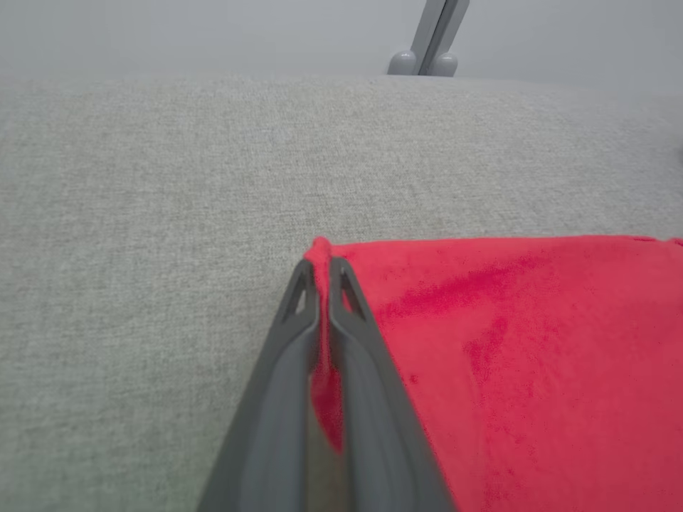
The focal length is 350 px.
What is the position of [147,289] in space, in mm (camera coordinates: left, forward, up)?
(69, 122, -12)

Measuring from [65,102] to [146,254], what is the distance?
12.6 centimetres

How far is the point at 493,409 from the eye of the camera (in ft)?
0.384

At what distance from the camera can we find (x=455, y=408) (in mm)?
115

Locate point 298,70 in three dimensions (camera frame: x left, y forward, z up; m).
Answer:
(0.062, 0.491, 0.268)

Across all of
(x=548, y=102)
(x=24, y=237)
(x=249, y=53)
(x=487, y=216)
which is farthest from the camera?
(x=249, y=53)

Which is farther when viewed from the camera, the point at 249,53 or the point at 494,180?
the point at 249,53

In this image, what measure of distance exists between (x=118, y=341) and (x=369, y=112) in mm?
173

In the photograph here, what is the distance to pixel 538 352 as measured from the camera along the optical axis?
0.424 ft

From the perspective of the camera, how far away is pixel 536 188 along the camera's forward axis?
0.600ft

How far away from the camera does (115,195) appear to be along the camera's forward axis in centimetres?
14.4

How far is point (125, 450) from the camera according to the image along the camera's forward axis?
96 mm

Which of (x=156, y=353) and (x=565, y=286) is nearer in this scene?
(x=156, y=353)

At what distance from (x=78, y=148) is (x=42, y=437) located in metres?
0.127

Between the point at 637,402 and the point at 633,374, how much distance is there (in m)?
0.010

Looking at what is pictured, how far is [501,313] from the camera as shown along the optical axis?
136 millimetres

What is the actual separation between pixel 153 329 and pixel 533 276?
146mm

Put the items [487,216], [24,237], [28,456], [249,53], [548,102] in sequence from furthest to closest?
[249,53] > [548,102] > [487,216] > [24,237] > [28,456]

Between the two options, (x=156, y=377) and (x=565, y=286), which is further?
(x=565, y=286)

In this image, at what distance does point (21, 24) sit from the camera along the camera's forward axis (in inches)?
14.77

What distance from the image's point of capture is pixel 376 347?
0.074 m

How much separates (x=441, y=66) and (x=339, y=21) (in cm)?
18.0

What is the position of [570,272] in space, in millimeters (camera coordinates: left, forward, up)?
(-97, 149, -7)
